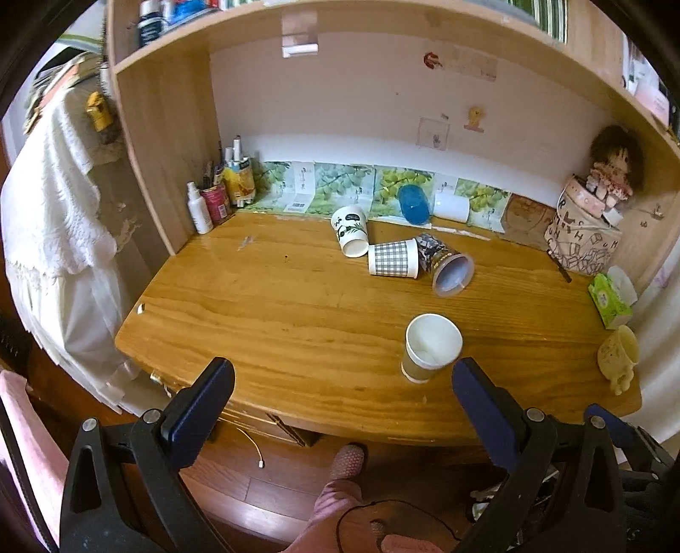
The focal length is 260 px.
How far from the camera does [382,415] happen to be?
0.36 metres

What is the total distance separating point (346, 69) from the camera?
0.49m

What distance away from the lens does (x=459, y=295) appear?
515 millimetres

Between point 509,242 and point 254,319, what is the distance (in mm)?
709

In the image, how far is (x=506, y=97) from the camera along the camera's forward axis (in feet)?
1.41

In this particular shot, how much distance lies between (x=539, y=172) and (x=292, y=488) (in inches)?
54.72

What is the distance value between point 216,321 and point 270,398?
199 millimetres

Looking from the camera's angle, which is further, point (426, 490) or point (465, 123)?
point (426, 490)

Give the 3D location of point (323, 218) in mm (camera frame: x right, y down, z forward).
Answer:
(-47, -184, 708)

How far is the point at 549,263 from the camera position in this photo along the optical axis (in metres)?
0.59

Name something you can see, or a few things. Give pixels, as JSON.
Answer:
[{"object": "brown-haired rag doll", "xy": [614, 166]}]

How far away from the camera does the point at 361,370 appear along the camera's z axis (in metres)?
0.41

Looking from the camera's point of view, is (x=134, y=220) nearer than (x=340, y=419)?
No

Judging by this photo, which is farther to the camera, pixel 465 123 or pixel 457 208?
pixel 457 208

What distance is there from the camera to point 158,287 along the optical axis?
524 millimetres

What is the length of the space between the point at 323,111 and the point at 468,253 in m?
0.53

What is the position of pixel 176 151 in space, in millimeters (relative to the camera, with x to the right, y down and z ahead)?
(-391, -317, 473)

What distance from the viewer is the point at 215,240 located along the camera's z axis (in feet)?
2.11
